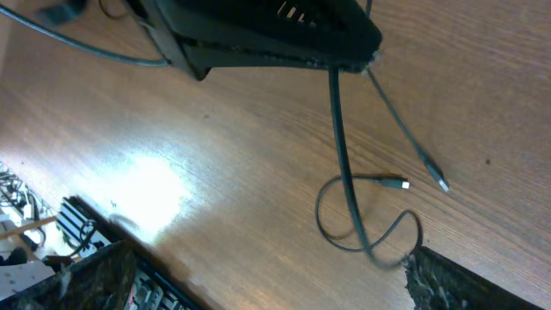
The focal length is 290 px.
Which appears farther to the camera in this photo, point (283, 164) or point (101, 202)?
point (101, 202)

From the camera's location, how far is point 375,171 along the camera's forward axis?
0.358 metres

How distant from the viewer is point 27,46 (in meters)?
0.630

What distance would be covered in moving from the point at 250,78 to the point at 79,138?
396 mm

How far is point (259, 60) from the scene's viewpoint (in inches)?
4.58

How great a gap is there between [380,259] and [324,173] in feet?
0.421

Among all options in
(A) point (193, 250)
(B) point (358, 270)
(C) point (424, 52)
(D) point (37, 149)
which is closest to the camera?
(C) point (424, 52)

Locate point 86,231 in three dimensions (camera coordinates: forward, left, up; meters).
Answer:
(0.534, 0.357, -0.145)

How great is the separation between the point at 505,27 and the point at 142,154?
21.33 inches

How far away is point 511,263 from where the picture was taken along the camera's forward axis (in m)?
0.307

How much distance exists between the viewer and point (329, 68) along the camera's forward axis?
0.113 metres

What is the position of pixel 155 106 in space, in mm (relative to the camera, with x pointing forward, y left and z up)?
(493, 209, 84)

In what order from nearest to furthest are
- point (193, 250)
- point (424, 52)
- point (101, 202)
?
point (424, 52) < point (193, 250) < point (101, 202)

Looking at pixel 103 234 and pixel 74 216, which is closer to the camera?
pixel 103 234

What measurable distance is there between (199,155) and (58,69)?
40.2 centimetres

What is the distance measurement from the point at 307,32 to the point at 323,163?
289mm

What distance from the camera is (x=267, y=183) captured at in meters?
0.415

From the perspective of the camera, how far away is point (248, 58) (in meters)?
0.116

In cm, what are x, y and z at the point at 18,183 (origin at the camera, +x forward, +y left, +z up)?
(195.0, 177.8, -19.5)

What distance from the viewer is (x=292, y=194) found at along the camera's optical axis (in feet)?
1.315

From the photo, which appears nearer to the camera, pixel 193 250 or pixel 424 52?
pixel 424 52

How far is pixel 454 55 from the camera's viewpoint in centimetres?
32.4

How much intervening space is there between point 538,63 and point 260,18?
0.345 metres
